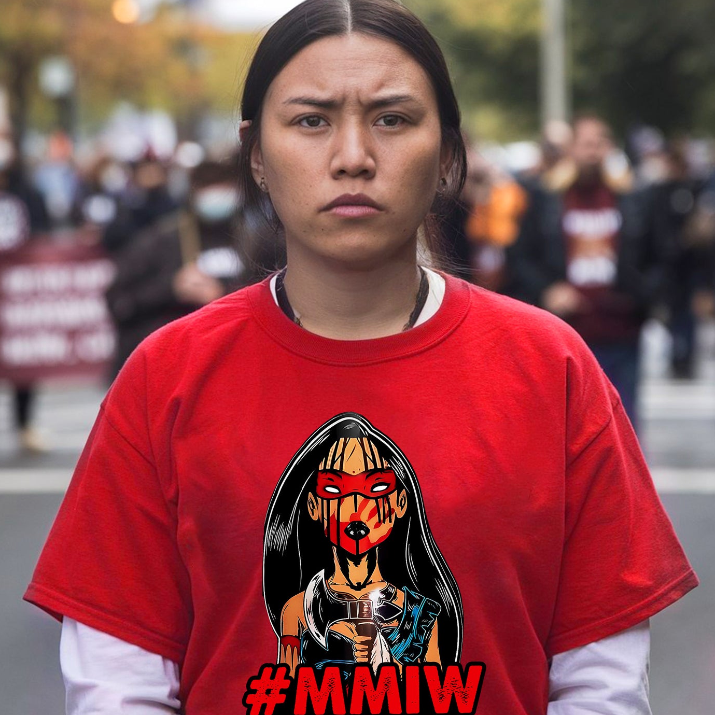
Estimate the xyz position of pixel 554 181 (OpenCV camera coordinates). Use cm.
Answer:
(100, -90, 798)

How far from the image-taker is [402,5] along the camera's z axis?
6.79 feet

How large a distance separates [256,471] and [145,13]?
146 ft

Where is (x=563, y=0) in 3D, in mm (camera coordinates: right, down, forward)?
(5207, -9000, 39560)

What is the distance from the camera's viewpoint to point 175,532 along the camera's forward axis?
78.9 inches

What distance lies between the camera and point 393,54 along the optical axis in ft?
6.47

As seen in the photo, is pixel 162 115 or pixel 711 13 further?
pixel 162 115

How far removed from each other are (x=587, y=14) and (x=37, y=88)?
15.6 m

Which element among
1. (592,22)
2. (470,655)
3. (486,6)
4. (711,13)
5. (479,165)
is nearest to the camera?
(470,655)

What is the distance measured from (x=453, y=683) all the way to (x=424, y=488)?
249 millimetres

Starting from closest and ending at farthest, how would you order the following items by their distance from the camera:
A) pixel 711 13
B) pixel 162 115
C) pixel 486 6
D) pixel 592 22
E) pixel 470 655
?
pixel 470 655 < pixel 711 13 < pixel 592 22 < pixel 486 6 < pixel 162 115

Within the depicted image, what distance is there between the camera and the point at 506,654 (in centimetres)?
196

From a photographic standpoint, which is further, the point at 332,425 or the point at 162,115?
the point at 162,115

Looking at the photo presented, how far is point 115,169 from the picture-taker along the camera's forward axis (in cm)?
2255

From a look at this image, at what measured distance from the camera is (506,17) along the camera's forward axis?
47.0 m

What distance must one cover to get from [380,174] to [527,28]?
4684 centimetres

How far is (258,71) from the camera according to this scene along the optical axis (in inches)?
80.3

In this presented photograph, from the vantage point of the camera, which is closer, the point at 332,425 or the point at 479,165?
the point at 332,425

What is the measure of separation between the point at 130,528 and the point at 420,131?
0.62 m

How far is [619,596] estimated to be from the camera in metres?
1.98

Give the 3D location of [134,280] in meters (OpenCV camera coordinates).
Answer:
(-1.04, -0.36, 7.28)

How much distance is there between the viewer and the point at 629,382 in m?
7.57

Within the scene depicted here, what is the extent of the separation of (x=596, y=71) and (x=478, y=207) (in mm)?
30105
